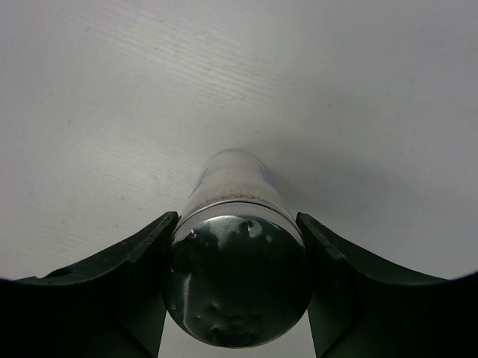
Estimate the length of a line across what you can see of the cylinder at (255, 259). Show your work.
Physical span ≈ 5.0 cm
Edges: (177, 226), (310, 283)
Span in the image = √((310 − 177)² + (283 − 226)²) = 145 px
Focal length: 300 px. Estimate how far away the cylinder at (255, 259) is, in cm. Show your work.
Depth = focal length × physical span / span in the image = 300 × 5.0 / 145 = 10.3 cm
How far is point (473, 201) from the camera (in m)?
0.256
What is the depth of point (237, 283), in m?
0.098
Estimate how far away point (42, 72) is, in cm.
23.1
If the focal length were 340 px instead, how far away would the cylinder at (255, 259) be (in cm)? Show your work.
Depth = focal length × physical span / span in the image = 340 × 5.0 / 145 = 11.7 cm
